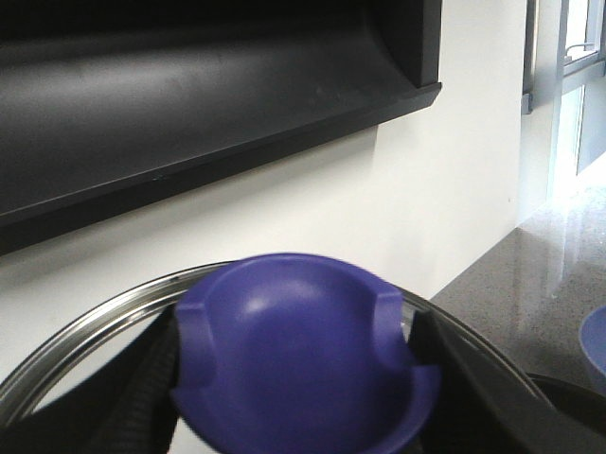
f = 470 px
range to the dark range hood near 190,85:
31.2 cm
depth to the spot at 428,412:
9.2 cm
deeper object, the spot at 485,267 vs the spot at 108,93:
the spot at 485,267
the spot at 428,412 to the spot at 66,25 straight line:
27.8 cm
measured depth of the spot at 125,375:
8.4 cm
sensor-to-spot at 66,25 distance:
26.8 cm
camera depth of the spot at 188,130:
29.9 cm
